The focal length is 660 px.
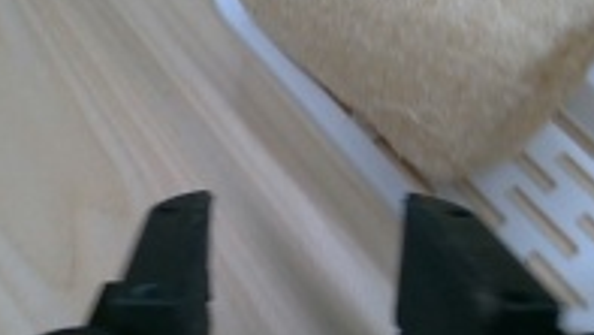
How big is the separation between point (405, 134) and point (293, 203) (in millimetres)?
36

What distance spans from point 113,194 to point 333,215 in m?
0.058

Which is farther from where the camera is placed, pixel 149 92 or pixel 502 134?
pixel 149 92

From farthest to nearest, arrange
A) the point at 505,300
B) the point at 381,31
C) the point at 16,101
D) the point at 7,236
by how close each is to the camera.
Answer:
the point at 16,101 > the point at 7,236 > the point at 381,31 > the point at 505,300

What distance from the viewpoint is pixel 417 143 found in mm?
151

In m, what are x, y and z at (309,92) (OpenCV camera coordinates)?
(0.003, -0.021, 0.188)

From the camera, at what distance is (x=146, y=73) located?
7.48 inches

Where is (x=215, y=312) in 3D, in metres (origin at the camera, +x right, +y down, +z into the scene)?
(-0.020, 0.035, 0.155)

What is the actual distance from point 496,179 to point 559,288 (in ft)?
0.104

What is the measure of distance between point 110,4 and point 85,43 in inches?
0.66

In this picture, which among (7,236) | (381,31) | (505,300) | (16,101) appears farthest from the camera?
(16,101)

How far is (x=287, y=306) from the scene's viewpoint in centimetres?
15.7

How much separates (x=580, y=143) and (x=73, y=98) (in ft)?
0.461

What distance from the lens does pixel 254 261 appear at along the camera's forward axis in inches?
6.38

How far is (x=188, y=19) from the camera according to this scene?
20.1 cm

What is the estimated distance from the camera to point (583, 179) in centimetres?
17.8

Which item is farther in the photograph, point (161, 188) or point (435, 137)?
point (161, 188)

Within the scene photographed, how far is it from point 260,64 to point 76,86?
0.054m

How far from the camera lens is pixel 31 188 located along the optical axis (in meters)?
0.169

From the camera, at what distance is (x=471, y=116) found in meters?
0.139

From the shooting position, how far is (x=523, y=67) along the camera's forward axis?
0.427 feet

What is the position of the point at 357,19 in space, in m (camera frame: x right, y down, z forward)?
(0.012, -0.031, 0.142)

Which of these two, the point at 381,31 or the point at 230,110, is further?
the point at 230,110
